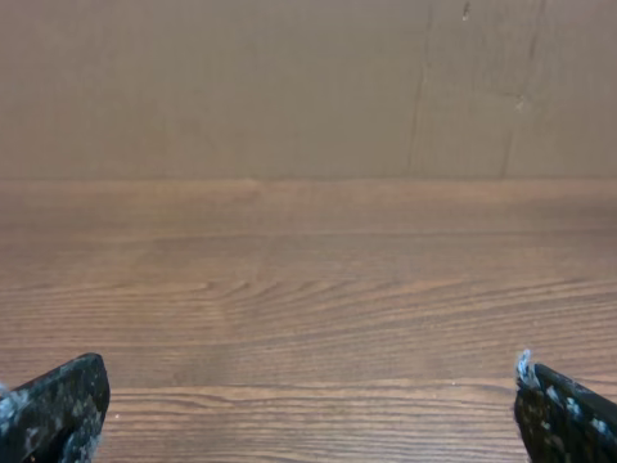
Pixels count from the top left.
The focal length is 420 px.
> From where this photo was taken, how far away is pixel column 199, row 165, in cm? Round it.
61cm
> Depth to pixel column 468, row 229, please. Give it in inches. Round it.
19in
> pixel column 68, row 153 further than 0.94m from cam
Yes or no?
no
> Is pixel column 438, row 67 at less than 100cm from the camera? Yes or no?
yes
